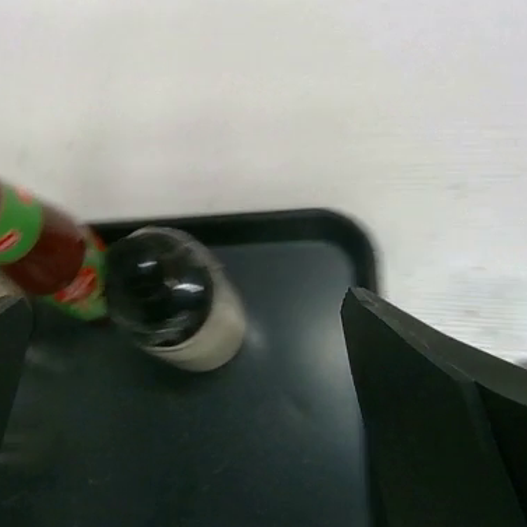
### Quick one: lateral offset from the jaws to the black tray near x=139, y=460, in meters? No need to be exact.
left 0.04

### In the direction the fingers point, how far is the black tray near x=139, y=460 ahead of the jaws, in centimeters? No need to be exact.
3

